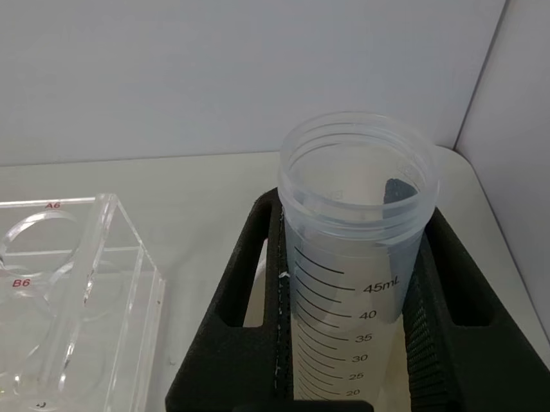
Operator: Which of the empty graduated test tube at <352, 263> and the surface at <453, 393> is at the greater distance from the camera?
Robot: It's the empty graduated test tube at <352, 263>.
